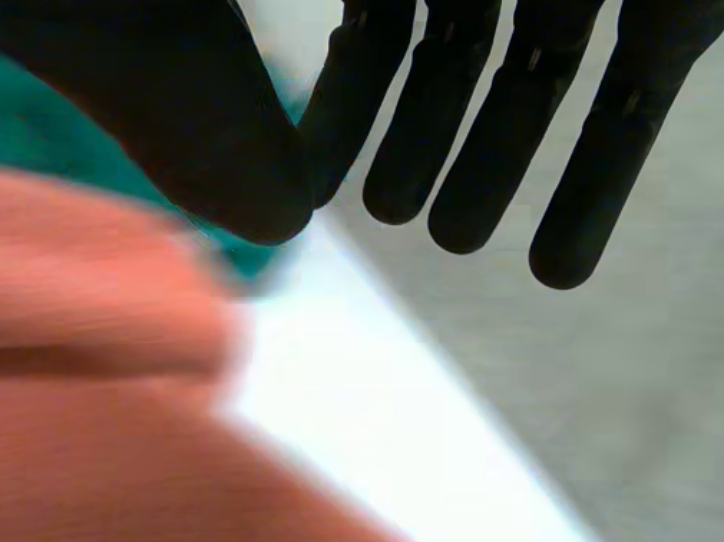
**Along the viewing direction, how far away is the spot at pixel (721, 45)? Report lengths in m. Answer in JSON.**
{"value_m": 0.483}

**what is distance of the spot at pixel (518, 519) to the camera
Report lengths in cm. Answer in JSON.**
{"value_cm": 38.1}

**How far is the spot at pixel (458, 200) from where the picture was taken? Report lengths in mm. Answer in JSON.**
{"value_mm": 129}

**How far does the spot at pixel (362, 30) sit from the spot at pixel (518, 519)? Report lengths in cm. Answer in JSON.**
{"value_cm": 35.6}

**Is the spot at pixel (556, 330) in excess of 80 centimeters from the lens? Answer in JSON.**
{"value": false}

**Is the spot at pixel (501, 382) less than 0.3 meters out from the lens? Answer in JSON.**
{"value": false}

